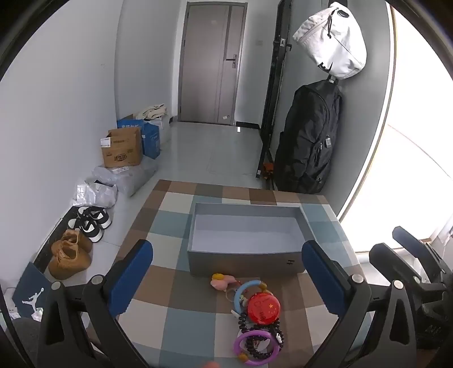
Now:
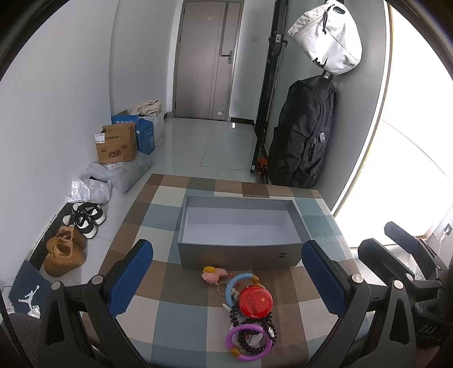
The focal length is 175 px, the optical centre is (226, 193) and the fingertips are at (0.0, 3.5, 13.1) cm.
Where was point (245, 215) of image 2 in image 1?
[253, 222]
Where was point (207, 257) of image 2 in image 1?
[216, 265]
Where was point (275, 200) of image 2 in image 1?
[283, 207]
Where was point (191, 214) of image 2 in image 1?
[199, 221]
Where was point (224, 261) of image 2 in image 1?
[232, 268]
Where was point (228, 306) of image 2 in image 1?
[236, 313]
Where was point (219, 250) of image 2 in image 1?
[228, 258]
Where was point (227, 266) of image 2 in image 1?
[235, 274]
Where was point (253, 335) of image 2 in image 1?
[261, 341]
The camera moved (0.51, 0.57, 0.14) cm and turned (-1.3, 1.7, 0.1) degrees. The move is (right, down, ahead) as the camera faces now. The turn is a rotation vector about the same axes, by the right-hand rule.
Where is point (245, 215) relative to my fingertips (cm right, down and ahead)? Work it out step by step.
Match in image 1: (253, 222)
Lens distortion: small
Corrected for the turn = (253, 222) rotated by (1.3, -1.7, -0.1) degrees = (248, 218)
Shift in x = 248 − 245 = 3 px, too small to triangulate
Estimated depth ≈ 29.5 cm
Right of the camera = (x − centre x) × depth / focal length = (245 − 226) × 29.5 / 175 = 3.2 cm
Down from the camera = (y − centre y) × depth / focal length = (215 − 193) × 29.5 / 175 = 3.7 cm
Offset = (right, down, depth) − fingertips = (3.2, 3.7, 29.5) − (0.0, 3.5, 13.1) = (3.2, 0.2, 16.4) cm
Would closing now pinch that exact spot? no
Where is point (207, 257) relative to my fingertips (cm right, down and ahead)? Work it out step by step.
Match in image 1: (216, 265)
Lens distortion: small
Corrected for the turn = (216, 265) rotated by (1.3, -1.7, -0.1) degrees = (211, 261)
Shift in x = 211 − 207 = 4 px, too small to triangulate
Estimated depth ≈ 21.0 cm
Right of the camera ≈ -2.3 cm
Down from the camera ≈ 8.2 cm
Offset = (right, down, depth) − fingertips = (-2.3, 8.2, 21.0) − (0.0, 3.5, 13.1) = (-2.3, 4.7, 7.9) cm
Would closing now pinch that exact spot? no
